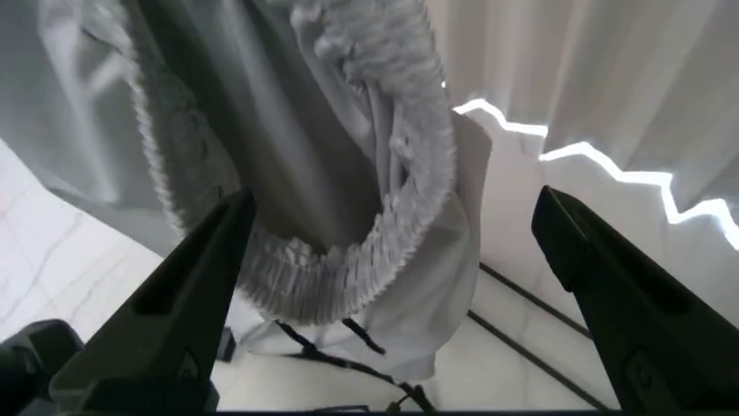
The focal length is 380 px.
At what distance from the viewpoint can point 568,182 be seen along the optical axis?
1.188 metres

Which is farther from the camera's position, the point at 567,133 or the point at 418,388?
the point at 567,133

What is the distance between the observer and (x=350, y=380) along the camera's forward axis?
3.350ft

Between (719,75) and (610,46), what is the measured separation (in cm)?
23.9

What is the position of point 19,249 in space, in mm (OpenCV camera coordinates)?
(-1389, 183, 1496)

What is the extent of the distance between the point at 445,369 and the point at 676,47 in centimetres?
96.3

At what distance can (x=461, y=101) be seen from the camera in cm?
146.9

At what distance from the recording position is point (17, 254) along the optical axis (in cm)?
148.3

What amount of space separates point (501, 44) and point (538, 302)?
0.798m

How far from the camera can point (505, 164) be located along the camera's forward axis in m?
1.279

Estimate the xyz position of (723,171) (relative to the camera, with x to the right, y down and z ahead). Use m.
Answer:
(0.902, -0.080, 0.914)

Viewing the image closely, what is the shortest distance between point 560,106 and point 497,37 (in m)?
0.300

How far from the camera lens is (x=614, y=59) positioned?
96.7 centimetres

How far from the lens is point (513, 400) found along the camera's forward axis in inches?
36.73

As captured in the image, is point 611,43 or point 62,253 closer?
point 611,43

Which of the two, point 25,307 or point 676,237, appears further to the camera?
point 25,307

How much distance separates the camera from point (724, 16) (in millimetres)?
751

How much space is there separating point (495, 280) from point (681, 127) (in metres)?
0.628

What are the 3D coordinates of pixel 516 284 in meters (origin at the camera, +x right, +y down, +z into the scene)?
(0.442, 0.232, 1.069)

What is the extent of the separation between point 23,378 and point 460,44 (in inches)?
53.23

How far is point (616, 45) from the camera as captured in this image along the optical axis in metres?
0.939
